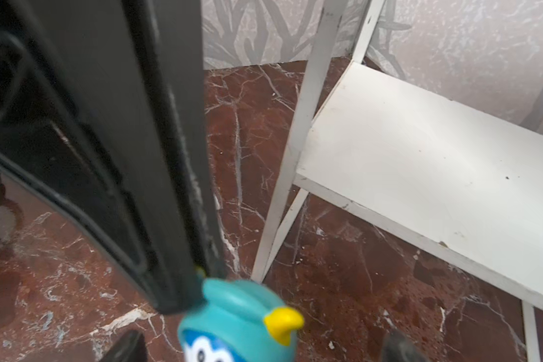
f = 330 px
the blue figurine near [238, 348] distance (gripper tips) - 29 millimeters.
